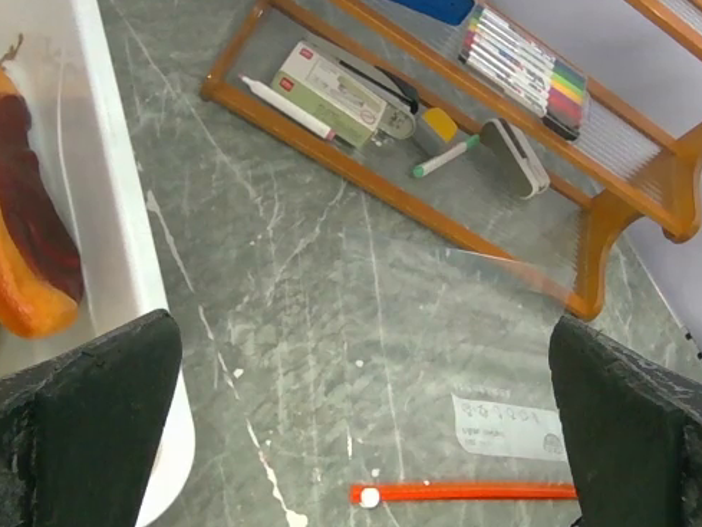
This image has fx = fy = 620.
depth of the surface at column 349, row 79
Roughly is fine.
64 cm

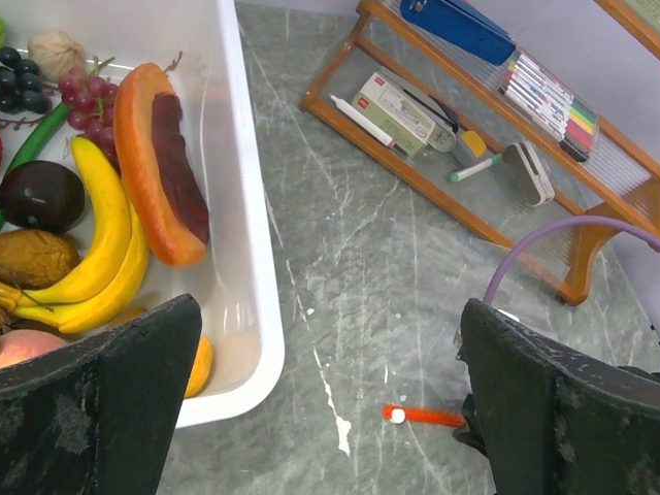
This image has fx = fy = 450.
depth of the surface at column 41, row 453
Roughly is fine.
7 cm

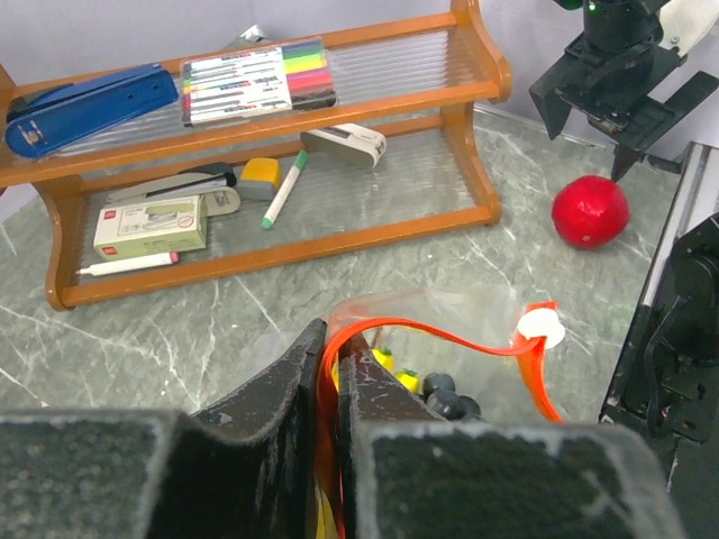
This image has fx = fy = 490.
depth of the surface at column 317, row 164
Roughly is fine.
62 cm

